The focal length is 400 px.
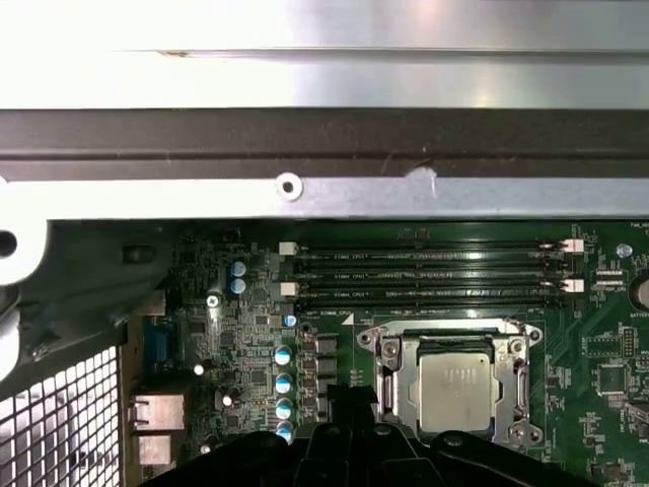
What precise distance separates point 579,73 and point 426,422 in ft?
0.736

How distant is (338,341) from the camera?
0.217 metres

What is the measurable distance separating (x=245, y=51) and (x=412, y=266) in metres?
0.158

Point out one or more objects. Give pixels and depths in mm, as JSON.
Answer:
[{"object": "cpu", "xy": [456, 390], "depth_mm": 212}]

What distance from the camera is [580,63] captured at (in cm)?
24.1

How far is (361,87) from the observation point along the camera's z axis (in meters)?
0.237

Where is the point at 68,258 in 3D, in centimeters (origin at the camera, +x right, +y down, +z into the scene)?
(-6.3, 0.2, 9.8)

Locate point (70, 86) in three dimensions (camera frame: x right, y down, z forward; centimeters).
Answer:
(-14.8, -9.4, 23.0)

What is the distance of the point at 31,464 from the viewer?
4.85 inches

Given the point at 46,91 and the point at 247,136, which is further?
the point at 46,91

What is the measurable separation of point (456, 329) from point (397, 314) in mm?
34

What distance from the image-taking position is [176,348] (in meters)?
0.214

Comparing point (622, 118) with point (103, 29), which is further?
point (103, 29)

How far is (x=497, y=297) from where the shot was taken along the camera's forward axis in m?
0.218

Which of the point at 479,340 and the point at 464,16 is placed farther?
the point at 464,16

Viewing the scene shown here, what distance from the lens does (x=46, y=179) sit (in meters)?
0.067

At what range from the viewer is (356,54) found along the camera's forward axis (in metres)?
0.238
